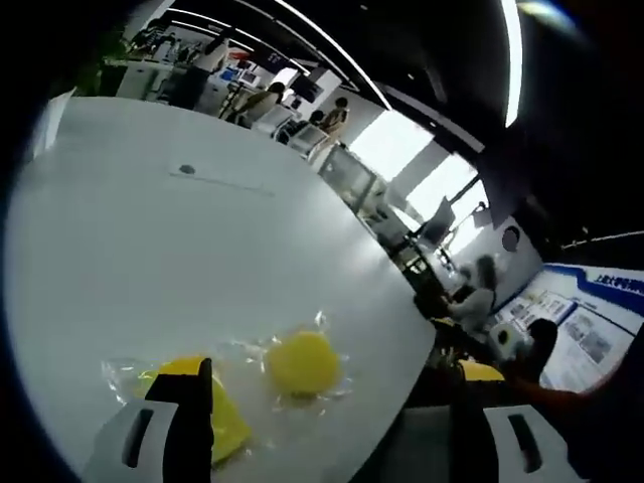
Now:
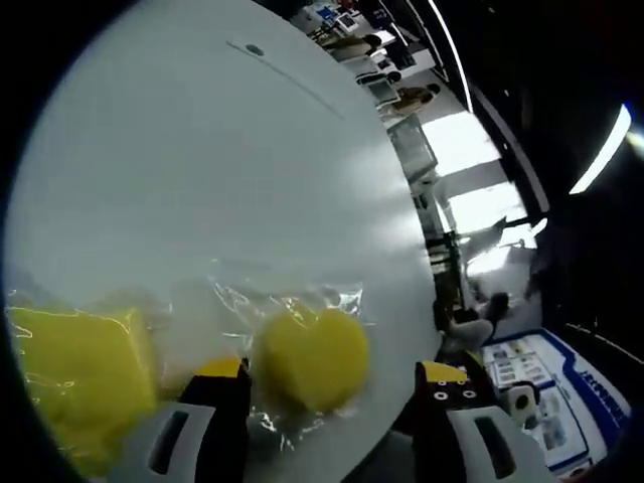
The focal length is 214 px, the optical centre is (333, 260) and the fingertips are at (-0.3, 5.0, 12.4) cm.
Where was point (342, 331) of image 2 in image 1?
[310, 341]
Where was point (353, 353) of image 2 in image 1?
[322, 353]
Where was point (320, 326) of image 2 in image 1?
[294, 343]
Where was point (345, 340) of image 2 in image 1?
[314, 346]
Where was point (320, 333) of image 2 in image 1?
[295, 348]
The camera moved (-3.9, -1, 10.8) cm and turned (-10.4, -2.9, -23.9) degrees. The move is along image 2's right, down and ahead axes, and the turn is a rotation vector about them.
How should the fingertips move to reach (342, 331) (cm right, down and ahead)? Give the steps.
In image 1: (310, 341)
Lens distortion: too large to triangulate
Depth by eye ≈ 13.9 cm
Right of the camera ≈ 0.6 cm
Down from the camera ≈ 4.8 cm
From the fingertips = (right, down, depth) − fingertips = (0.6, 4.8, 13.9) − (-0.3, 5.0, 12.4) = (0.9, -0.2, 1.5) cm
Between the fingers? maybe
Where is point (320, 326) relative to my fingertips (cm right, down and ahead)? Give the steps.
In image 1: (294, 343)
Lens distortion: too large to triangulate
Depth by eye ≈ 13.0 cm
Right of the camera ≈ -0.8 cm
Down from the camera ≈ 4.2 cm
From the fingertips = (right, down, depth) − fingertips = (-0.8, 4.2, 13.0) − (-0.3, 5.0, 12.4) = (-0.5, -0.8, 0.6) cm
Between the fingers? maybe
